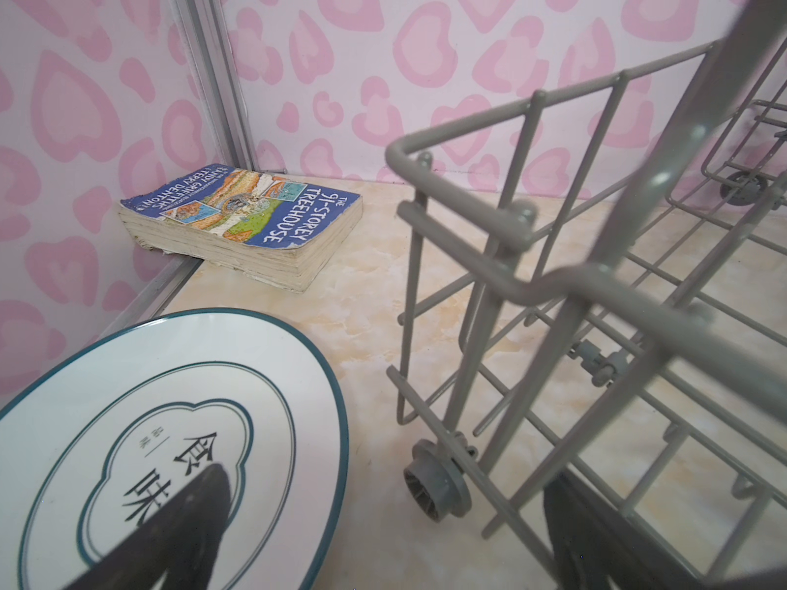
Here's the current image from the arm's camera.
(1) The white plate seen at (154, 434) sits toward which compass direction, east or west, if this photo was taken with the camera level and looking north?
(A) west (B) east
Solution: (A) west
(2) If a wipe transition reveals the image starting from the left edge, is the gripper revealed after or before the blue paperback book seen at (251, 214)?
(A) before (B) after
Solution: (B) after
